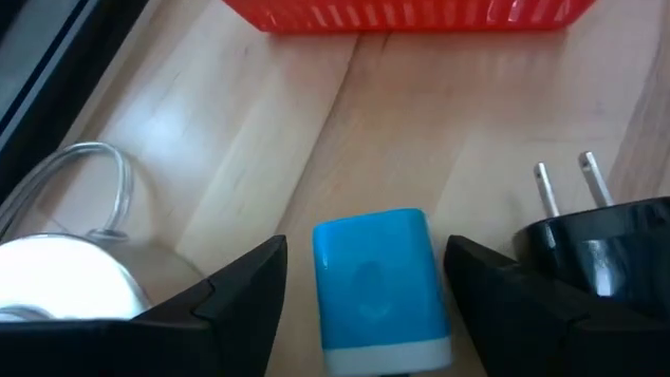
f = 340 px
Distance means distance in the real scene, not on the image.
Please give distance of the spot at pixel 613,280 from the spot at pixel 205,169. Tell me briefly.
Around 141 mm, point to point.
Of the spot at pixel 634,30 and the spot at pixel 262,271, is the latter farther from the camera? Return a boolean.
false
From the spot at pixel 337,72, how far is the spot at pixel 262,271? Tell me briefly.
They're about 95 mm apart.
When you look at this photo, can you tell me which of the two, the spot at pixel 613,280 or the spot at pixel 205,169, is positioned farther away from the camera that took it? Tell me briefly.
Probably the spot at pixel 205,169.
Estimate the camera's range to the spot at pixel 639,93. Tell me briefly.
Maybe 110 mm.
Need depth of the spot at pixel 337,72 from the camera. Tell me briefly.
Somewhere near 143 mm.
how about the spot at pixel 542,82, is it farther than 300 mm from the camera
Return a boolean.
false
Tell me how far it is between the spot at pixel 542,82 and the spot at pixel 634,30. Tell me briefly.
Just about 35 mm.
